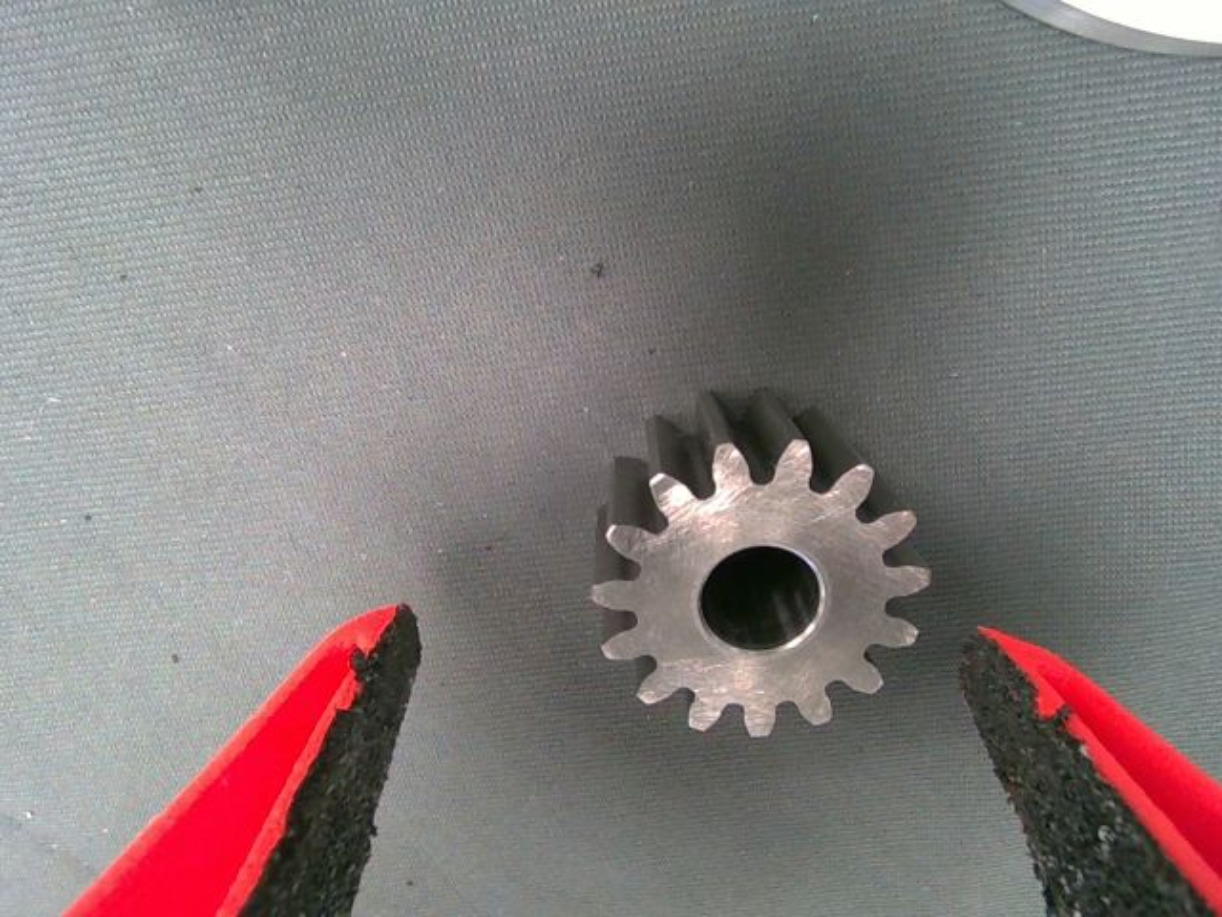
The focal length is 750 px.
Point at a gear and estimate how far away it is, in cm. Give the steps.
Pixel: (757, 587)
Edge pixels: (637, 461), (859, 691)
Size in the image = √((859 - 637)² + (691 - 461)²) = 320 px
True size ≈ 4.4 cm
Depth = focal length × true size / size in the image = 750 × 4.4 / 320 = 10.3 cm
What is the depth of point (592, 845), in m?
0.142
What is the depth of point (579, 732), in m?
0.132
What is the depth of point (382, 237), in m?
0.100
